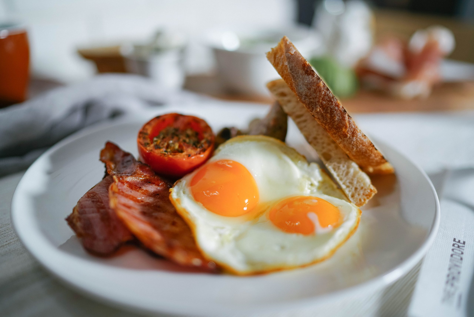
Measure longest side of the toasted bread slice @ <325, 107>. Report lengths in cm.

Around 11.3 centimetres, longest side.

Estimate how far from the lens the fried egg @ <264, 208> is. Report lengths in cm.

The fried egg @ <264, 208> sits about 26.7 centimetres away.

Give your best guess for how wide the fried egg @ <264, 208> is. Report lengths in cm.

My estimate is 12.3 centimetres.

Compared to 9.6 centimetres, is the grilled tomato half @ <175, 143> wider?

no

